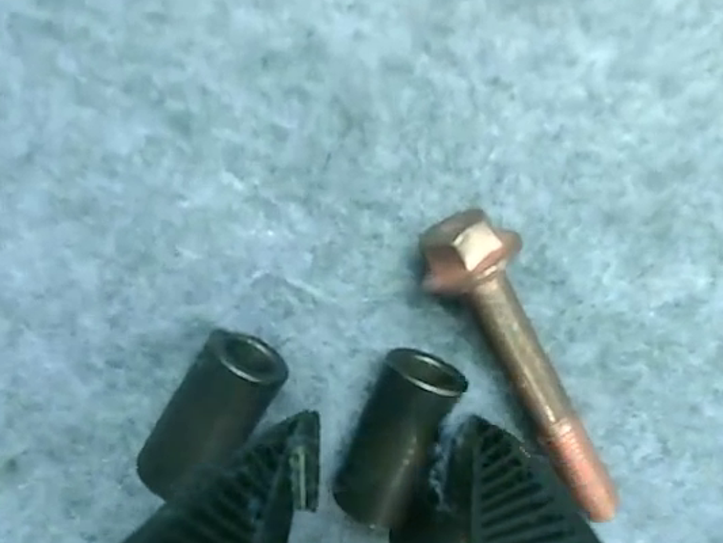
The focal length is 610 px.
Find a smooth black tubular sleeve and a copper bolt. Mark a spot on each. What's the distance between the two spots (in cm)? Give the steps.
Smooth black tubular sleeve: pixel (238, 373), depth ≈ 11.8 cm
Copper bolt: pixel (467, 251), depth ≈ 10.9 cm
Offset across the image ≈ 4.8 cm
Depth offset = 11.8 - 10.9 = 0.9 cm
Straight-line distance = √(offset across the image² + depth offset²) = √(4.8² + 0.9²) = 4.9 cm
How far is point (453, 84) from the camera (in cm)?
11.6
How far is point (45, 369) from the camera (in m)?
0.136
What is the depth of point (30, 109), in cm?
12.0
